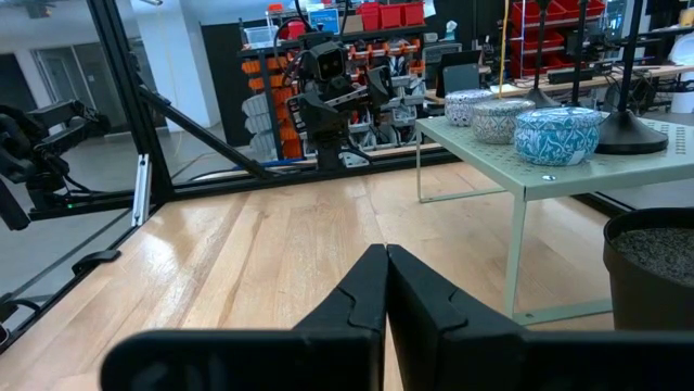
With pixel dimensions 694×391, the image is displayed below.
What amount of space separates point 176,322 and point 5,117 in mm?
557

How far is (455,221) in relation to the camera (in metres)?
0.516

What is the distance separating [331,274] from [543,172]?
0.255 m

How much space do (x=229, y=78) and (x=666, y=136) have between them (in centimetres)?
374.2

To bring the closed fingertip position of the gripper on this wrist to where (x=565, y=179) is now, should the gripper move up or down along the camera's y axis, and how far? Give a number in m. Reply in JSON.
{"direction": "up", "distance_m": 0.032}

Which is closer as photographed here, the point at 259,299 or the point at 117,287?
the point at 259,299

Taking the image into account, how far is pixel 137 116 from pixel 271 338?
762 mm

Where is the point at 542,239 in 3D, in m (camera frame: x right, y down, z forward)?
(0.245, 0.051, 0.442)

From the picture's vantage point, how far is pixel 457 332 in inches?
2.21

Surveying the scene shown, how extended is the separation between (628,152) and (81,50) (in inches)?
185.26

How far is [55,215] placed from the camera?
709 millimetres

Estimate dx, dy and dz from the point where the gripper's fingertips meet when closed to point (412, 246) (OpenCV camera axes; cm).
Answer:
(7.4, 4.4, 35.5)

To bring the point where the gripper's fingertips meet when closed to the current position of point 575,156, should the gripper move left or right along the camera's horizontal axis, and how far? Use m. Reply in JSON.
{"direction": "right", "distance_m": 0.169}

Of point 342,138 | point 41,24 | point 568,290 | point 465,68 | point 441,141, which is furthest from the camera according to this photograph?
point 41,24

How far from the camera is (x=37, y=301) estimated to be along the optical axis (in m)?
0.436

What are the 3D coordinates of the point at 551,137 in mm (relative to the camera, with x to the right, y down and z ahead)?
(158, -48, 273)

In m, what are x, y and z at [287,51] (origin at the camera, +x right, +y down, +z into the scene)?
(-0.437, -1.058, 2.530)

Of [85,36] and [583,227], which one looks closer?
[583,227]

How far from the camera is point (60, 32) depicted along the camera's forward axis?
3.527m

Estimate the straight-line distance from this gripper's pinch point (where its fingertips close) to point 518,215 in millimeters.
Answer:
201

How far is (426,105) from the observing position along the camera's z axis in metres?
2.422

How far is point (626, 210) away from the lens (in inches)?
18.30

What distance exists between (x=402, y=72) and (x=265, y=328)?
7.267 feet

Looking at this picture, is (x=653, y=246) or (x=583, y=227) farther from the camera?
(x=583, y=227)

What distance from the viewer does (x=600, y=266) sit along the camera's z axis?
379 millimetres

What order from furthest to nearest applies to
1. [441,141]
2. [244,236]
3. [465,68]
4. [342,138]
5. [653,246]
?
[465,68]
[342,138]
[244,236]
[441,141]
[653,246]

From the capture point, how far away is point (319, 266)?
0.445 meters
